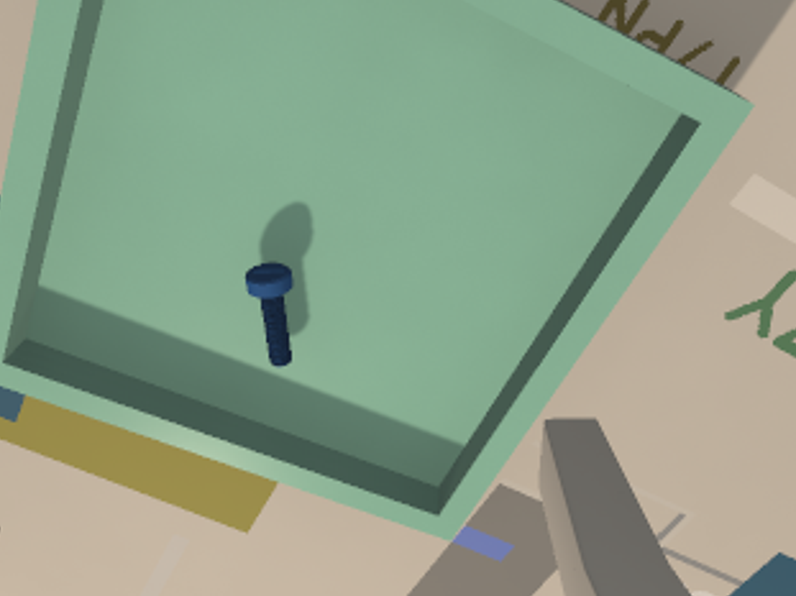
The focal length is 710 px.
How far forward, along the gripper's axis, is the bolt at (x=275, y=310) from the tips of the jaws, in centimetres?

7.1 centimetres

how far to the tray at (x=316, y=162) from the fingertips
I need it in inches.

3.2 inches

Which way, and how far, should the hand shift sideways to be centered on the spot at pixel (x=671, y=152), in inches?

right: 3.4 inches

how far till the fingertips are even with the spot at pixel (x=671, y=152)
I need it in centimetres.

6.7 centimetres

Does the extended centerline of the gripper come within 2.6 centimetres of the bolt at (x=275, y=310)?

yes

